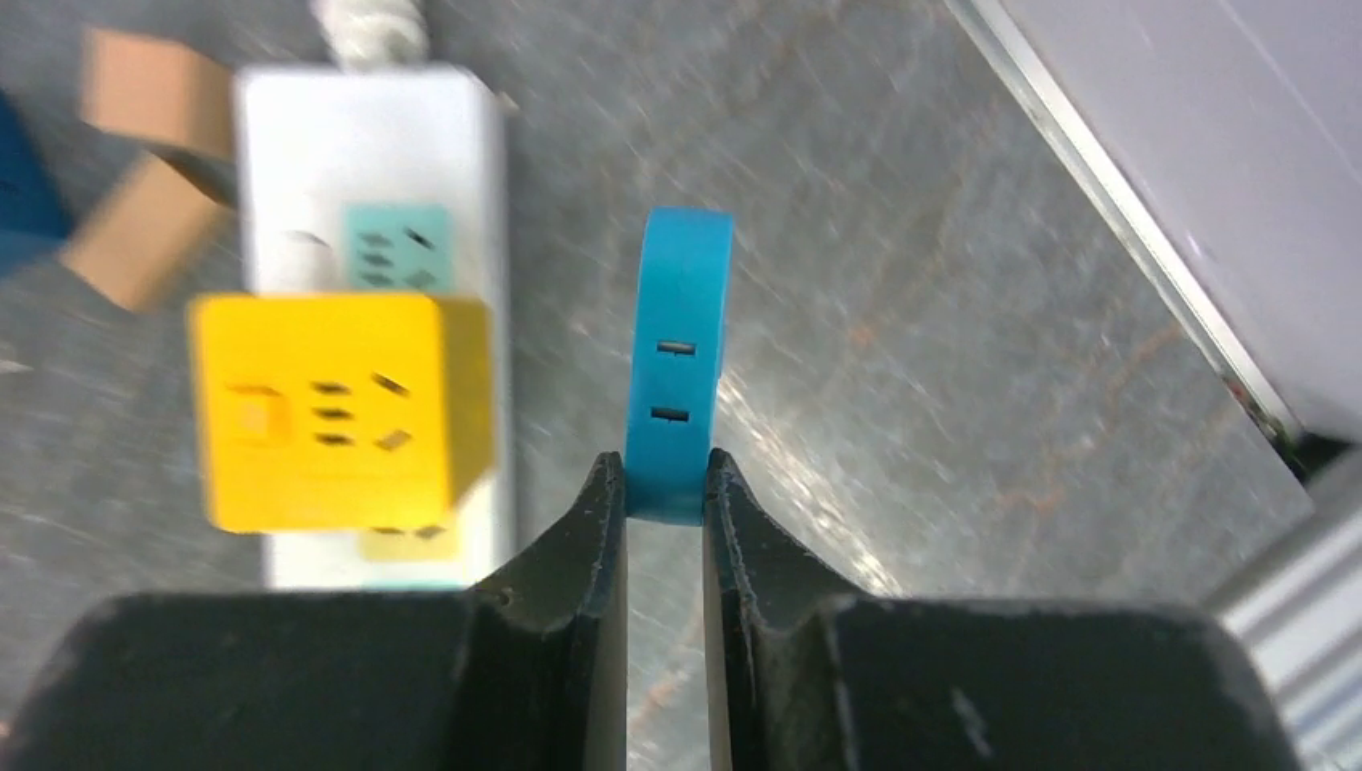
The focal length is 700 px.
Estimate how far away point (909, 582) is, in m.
0.276
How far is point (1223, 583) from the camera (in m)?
0.281
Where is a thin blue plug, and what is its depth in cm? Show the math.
Pixel: (678, 362)
Opposite edges: (661, 523), (689, 209)
Size in pixels = √((689 − 661)² + (523 − 209)²) = 315 px
Real size ≈ 6.0 cm
Depth = focal length × real size ÷ size in pixels = 700 × 6.0 ÷ 315 = 13.3 cm
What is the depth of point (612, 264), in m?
0.258
